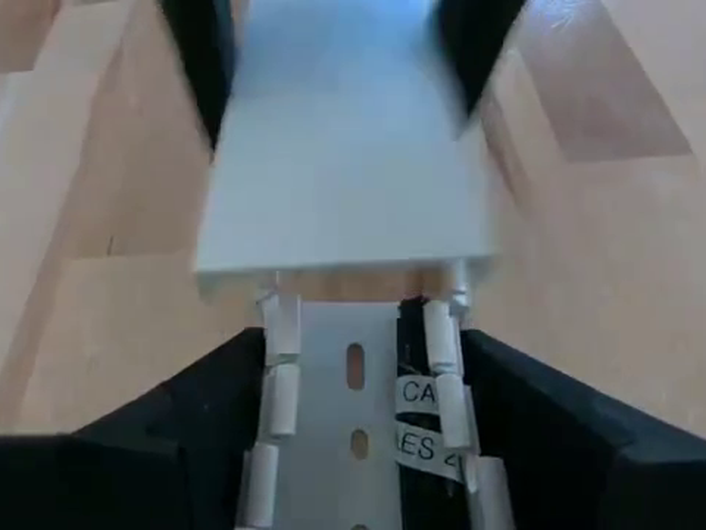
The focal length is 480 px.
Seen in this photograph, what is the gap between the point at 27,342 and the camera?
133 millimetres

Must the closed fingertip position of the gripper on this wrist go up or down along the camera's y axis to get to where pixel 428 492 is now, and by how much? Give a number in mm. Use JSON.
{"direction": "down", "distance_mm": 28}

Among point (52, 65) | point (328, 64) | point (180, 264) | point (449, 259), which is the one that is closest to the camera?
point (449, 259)

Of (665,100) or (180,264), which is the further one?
(665,100)

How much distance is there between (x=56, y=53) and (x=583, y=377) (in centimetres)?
24.3

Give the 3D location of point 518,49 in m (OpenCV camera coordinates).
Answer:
(0.065, -0.085, 0.193)

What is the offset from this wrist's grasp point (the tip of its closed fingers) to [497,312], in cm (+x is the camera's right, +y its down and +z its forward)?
(3.7, -0.7, 2.3)

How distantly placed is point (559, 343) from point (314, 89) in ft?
0.293

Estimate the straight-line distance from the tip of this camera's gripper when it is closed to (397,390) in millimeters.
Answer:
12

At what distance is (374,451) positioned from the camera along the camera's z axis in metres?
0.107

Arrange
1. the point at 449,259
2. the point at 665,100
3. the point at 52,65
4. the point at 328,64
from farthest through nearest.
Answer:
the point at 52,65 → the point at 665,100 → the point at 328,64 → the point at 449,259

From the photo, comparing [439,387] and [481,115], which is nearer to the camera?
[439,387]

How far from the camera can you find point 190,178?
163 millimetres

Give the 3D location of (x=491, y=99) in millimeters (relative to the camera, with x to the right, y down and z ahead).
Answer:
(50, -61, 178)

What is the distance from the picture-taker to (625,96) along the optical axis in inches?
6.86

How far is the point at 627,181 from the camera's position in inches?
6.09

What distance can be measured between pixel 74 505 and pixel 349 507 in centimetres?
7.7

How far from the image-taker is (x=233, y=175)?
8.2 centimetres

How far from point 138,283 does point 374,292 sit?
72mm

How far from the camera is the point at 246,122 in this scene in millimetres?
91

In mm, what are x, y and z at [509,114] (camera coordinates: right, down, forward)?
(55, -53, 173)

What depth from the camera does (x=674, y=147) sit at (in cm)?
16.1

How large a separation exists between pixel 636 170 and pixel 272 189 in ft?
0.426

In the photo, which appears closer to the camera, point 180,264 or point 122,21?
point 180,264

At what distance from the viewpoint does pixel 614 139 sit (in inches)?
6.47

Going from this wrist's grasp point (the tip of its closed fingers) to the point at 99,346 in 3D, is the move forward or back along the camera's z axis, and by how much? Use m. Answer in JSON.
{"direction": "forward", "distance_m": 0.022}

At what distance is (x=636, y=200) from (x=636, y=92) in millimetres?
51
